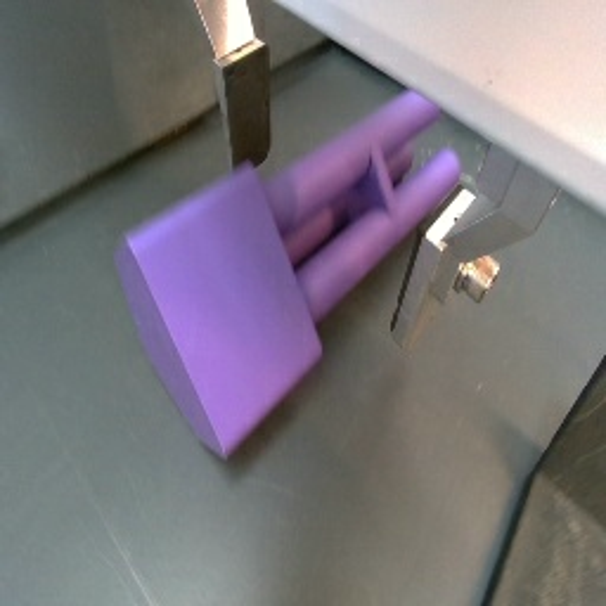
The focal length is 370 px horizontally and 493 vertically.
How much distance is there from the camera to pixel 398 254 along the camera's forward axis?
0.578ft

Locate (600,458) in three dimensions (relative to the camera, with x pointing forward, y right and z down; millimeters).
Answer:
(112, 93, 35)

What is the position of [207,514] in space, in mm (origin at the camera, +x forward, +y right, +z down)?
(116, -28, 49)

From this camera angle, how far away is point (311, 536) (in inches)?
4.49

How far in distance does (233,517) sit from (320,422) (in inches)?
1.50

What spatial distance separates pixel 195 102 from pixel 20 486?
0.164 meters

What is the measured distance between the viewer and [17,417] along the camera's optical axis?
5.02 inches

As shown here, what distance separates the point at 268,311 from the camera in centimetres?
11.2

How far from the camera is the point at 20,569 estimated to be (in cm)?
10.6

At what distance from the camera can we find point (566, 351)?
0.503 ft

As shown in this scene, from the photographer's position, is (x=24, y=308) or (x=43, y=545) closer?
(x=43, y=545)

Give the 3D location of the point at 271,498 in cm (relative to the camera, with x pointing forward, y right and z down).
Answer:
(11.9, -0.8, 4.7)

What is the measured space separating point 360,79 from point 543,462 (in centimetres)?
21.4

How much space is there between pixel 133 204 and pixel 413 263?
0.139m

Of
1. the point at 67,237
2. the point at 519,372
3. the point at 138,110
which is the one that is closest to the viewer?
the point at 519,372

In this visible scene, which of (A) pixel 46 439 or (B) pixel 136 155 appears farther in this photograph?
(B) pixel 136 155

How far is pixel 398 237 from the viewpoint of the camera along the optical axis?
0.156 m

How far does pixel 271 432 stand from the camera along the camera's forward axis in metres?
0.130

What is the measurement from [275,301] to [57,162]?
0.131 metres

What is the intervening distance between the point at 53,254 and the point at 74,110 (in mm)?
55

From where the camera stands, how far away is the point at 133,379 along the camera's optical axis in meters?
0.137

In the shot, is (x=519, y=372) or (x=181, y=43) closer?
(x=519, y=372)

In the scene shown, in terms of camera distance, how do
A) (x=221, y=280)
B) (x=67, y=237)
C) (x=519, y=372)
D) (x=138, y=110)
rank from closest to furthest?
1. (x=221, y=280)
2. (x=519, y=372)
3. (x=67, y=237)
4. (x=138, y=110)
